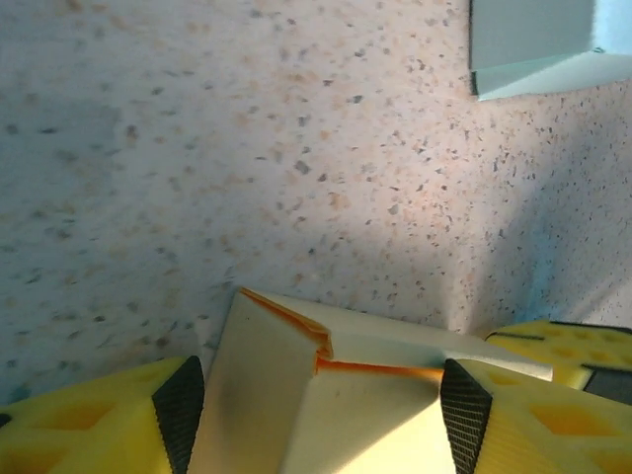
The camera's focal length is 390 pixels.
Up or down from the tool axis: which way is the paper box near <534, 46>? In gripper coordinates, the vertical direction toward the paper box near <534, 46> is up.
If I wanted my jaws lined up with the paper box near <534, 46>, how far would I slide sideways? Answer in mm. For the fingers to line up with the paper box near <534, 46>, the hand should shift 68 mm right.
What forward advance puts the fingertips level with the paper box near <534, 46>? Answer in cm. In the gripper's forward direction, the gap from the tips to the paper box near <534, 46> measures 7.0 cm.
